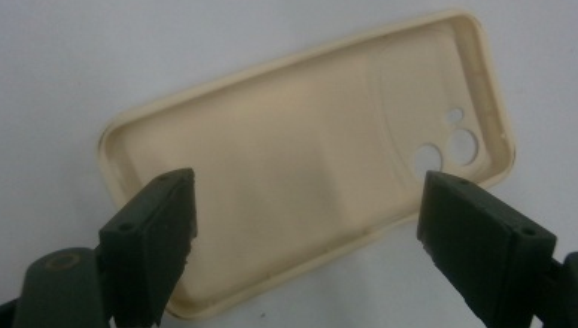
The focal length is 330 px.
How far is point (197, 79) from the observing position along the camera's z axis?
0.415 ft

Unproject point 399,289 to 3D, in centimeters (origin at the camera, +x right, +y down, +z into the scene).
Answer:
(5.1, 5.8, 15.1)

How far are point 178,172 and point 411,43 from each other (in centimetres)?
12.2

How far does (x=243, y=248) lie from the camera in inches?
5.07

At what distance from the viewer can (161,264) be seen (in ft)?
0.226

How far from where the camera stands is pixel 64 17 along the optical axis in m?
0.114

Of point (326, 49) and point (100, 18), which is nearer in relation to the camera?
point (100, 18)

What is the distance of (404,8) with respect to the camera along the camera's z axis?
0.149 meters

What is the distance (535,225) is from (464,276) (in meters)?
0.020

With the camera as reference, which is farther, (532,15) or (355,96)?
(532,15)

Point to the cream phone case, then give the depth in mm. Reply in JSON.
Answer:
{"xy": [313, 158], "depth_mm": 139}

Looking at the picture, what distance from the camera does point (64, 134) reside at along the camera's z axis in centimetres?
11.4

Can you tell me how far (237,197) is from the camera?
128 millimetres

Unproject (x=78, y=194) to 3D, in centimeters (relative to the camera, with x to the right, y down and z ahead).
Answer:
(-7.7, 1.1, 11.5)

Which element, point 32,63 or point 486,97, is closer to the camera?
point 32,63

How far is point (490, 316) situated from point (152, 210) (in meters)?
0.076

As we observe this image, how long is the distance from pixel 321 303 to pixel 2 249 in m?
0.123

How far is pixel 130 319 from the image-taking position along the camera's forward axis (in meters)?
0.064
